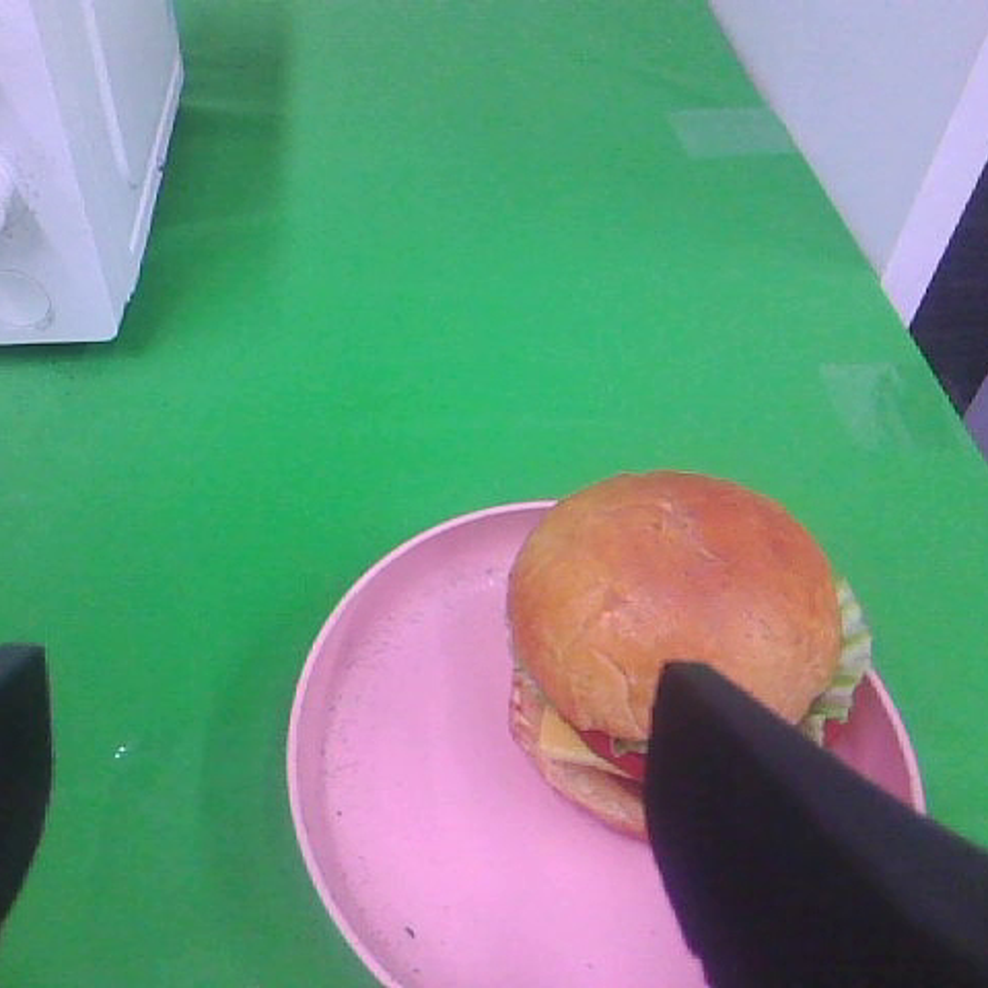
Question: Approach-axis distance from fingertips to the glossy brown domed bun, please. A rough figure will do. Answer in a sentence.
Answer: Moving straight along its axis, the tool tip reaches the level of the glossy brown domed bun after 17 centimeters.

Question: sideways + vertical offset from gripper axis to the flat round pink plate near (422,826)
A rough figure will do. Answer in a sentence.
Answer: The sideways and vertical offset from the gripper's axis to the flat round pink plate is 3 centimeters right and 17 centimeters down.

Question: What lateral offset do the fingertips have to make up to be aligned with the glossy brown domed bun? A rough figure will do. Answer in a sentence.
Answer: Relative to the jaws, the side-to-side position of the glossy brown domed bun is 10 centimeters right.

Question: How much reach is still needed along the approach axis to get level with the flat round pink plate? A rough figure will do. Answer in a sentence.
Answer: Only counting the approach direction, the flat round pink plate is forward of the fingertip plane by 19 centimeters.

